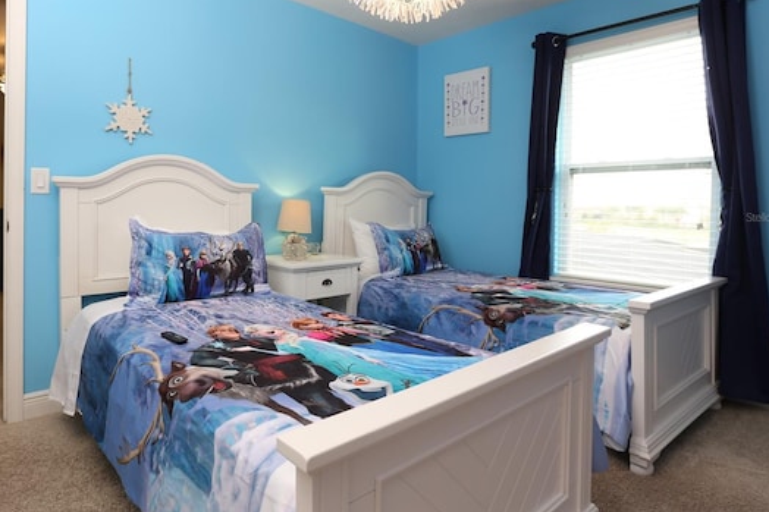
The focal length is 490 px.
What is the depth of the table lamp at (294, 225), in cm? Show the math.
Opposite edges: (294, 198), (294, 260)
True span ≈ 39.7 cm
Span in the image = 260 - 198 = 62 px
Distance from the camera = focal length · true span / span in the image = 490 · 39.7 / 62 = 313.8 cm
